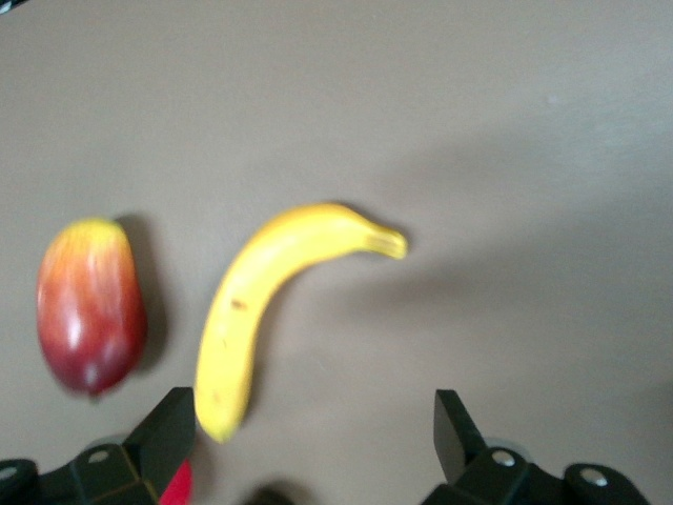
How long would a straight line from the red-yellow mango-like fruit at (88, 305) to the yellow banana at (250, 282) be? around 104 mm
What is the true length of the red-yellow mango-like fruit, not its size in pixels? around 112 mm
